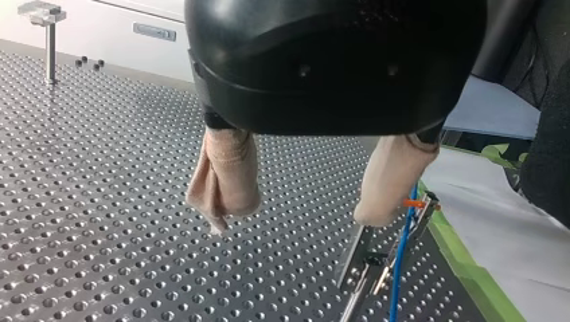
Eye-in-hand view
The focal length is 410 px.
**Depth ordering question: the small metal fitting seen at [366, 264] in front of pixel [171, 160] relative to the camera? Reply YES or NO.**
YES.

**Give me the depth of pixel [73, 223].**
14.1 inches, roughly.

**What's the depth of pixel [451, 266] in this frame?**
The camera is 18.1 inches from pixel [451, 266].

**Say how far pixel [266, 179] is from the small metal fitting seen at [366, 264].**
About 12.9 inches, straight-line.

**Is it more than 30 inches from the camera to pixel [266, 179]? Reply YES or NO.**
NO.

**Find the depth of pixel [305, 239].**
Pixel [305, 239] sits about 17.0 inches away.

